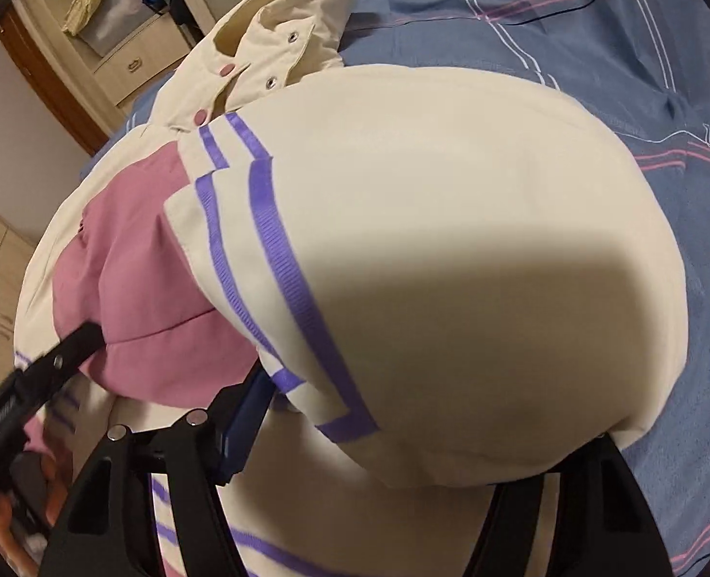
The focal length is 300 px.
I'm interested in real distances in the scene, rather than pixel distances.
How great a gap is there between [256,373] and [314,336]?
4.0 cm

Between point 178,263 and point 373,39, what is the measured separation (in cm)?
36.4

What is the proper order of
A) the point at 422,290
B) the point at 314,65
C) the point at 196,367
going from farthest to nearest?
the point at 314,65 > the point at 196,367 > the point at 422,290

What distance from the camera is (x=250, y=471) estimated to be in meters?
0.10

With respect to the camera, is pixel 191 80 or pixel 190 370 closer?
pixel 190 370

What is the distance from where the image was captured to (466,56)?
0.723 feet

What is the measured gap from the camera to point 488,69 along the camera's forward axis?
0.668ft

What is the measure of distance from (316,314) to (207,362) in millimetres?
77

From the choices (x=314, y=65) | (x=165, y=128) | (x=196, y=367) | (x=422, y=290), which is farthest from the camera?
(x=165, y=128)

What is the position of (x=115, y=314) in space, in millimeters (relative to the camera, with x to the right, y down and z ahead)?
(-114, 13, 108)

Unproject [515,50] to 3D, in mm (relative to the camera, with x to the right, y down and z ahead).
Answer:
(181, -266, 218)

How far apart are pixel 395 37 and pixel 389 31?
34mm

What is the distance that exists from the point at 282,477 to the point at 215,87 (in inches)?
10.47

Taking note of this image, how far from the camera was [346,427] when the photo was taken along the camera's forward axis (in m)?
0.07

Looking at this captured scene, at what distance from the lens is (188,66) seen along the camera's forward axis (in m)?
0.21

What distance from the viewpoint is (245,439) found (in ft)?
0.24

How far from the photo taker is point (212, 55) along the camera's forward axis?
0.610 ft

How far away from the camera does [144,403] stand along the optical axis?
4.80 inches

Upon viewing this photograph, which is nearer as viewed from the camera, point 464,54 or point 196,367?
point 196,367

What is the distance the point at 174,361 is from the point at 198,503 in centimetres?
8.2

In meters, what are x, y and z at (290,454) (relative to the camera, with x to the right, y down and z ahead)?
(-0.023, 0.061, 0.095)

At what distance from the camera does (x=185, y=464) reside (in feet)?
0.17

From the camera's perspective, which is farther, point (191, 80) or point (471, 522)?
point (191, 80)
